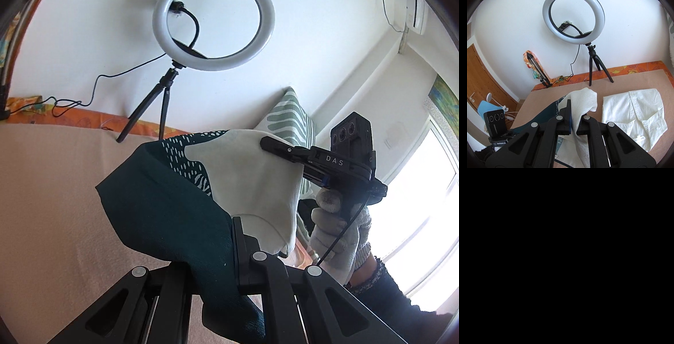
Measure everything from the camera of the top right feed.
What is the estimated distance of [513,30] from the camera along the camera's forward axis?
0.392 m

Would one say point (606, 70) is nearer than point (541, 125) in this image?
No

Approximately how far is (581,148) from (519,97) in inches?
77.63

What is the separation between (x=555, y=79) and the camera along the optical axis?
62.8 cm

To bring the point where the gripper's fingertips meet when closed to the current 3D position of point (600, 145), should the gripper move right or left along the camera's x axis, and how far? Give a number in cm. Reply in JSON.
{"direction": "right", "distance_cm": 2.1}

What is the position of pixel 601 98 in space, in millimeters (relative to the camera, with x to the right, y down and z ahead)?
(139, 77, 333)

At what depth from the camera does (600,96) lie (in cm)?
34.7

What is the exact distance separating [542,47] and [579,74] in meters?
0.313

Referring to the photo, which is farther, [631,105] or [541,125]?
[631,105]

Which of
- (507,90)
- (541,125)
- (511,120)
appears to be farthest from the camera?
(507,90)

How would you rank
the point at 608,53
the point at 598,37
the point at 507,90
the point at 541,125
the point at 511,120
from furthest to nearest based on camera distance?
the point at 507,90 → the point at 511,120 → the point at 608,53 → the point at 598,37 → the point at 541,125

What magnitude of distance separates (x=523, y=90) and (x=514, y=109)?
81.7 cm

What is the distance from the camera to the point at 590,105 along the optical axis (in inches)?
3.94

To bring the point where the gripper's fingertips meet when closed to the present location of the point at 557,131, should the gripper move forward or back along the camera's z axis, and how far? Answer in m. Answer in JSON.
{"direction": "back", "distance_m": 0.063}

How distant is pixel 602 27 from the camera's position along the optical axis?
19.6 centimetres

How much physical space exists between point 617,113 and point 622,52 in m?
0.326

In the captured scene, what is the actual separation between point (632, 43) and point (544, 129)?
1.598 ft

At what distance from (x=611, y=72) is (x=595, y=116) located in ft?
0.887

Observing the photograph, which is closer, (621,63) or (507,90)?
(621,63)

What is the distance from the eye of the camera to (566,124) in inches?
2.89

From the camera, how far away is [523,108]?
603 millimetres

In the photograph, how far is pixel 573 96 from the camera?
0.124 m

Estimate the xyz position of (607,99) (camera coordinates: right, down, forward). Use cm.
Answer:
(13.7, 6.8, 27.5)

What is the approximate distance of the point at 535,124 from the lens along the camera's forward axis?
0.068 metres

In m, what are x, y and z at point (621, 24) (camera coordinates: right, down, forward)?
(0.241, -0.275, 0.247)

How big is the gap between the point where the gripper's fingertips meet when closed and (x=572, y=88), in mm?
348

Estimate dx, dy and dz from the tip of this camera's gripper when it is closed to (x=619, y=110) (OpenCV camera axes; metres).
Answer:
(0.163, 0.063, 0.093)
